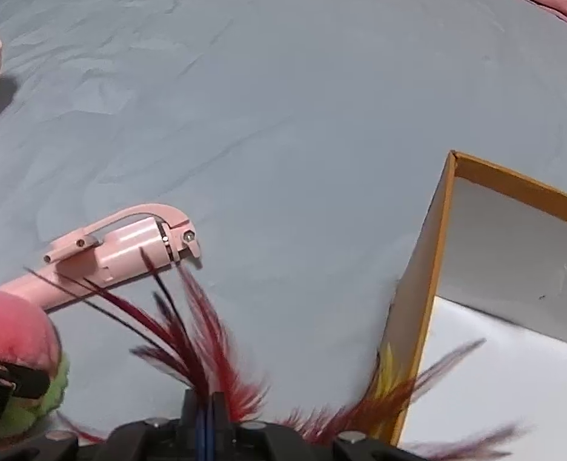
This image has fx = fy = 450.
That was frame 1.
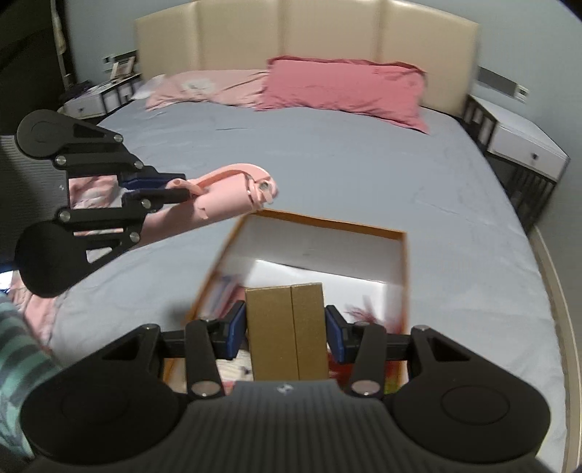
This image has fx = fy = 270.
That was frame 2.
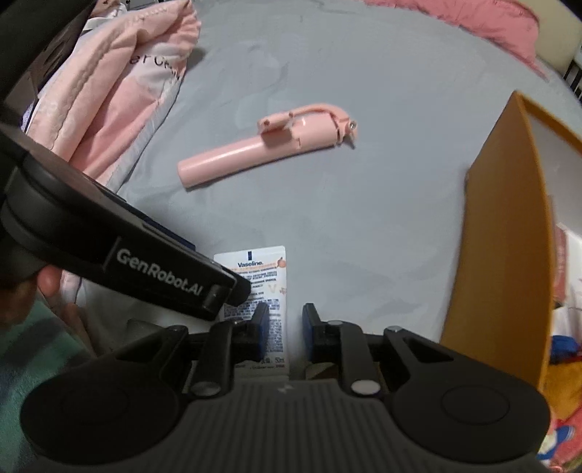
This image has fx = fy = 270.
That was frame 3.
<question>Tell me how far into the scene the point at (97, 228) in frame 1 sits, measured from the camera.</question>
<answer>11.1 inches.</answer>
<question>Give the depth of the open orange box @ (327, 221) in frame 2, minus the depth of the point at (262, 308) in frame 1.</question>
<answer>2.8 inches.</answer>
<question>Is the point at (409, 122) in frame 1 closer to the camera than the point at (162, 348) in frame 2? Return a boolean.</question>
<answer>False</answer>
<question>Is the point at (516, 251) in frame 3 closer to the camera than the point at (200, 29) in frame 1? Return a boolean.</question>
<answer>True</answer>
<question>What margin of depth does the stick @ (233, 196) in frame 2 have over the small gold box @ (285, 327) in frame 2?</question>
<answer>2.9 inches.</answer>
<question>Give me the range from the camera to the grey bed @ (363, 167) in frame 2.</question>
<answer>26.7 inches.</answer>
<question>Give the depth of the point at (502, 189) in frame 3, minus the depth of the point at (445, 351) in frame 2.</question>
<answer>3.3 inches.</answer>
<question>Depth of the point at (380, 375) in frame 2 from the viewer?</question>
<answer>2.4 inches.</answer>
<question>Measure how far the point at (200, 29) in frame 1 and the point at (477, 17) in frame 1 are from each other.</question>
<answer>17.4 inches.</answer>
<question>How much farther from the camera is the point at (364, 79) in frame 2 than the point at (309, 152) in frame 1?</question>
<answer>23.7 inches.</answer>
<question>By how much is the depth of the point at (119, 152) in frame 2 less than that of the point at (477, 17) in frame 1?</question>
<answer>18.7 inches.</answer>
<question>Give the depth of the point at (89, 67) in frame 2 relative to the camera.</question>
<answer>55.2 inches.</answer>
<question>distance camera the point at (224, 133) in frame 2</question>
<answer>33.0 inches.</answer>
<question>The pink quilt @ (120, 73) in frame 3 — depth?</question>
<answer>10.0 inches.</answer>
